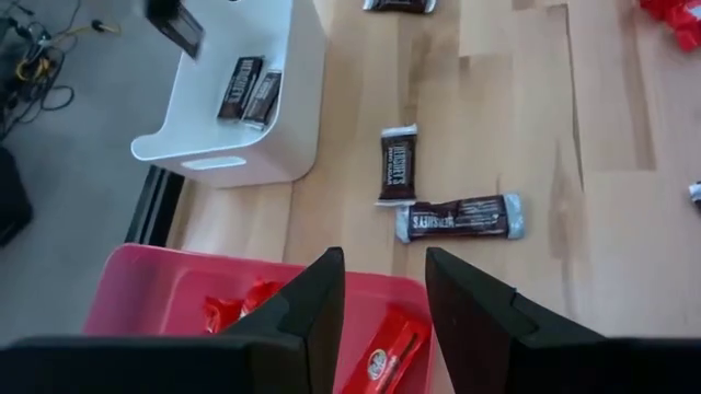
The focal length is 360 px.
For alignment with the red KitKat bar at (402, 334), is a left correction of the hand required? no
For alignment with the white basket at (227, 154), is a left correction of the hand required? yes
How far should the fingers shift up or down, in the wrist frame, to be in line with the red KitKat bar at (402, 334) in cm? down 11.0 centimetres
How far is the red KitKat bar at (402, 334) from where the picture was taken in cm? 23.7 centimetres
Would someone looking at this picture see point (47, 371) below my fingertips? yes
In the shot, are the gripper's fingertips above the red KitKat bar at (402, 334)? yes
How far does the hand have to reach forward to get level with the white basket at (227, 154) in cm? 16.2 centimetres
